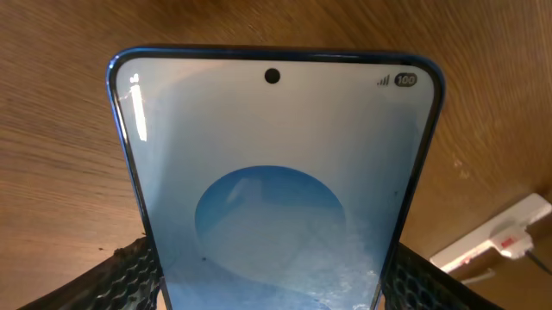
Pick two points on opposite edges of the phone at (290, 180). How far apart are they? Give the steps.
Actual span ≈ 7.2 cm
Edge pixels: (131, 176), (414, 184)
Span in pixels = √((414 - 131)² + (184 - 176)²) = 283 px
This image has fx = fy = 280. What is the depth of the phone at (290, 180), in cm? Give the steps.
Distance from the camera = focal length × actual span / span in pixels = 280 × 7.2 / 283 = 7.1 cm
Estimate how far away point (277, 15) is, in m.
0.14
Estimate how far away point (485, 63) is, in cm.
21.5
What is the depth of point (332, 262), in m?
0.08
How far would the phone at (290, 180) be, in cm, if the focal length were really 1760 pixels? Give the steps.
Distance from the camera = focal length × actual span / span in pixels = 1760 × 7.2 / 283 = 44.8 cm
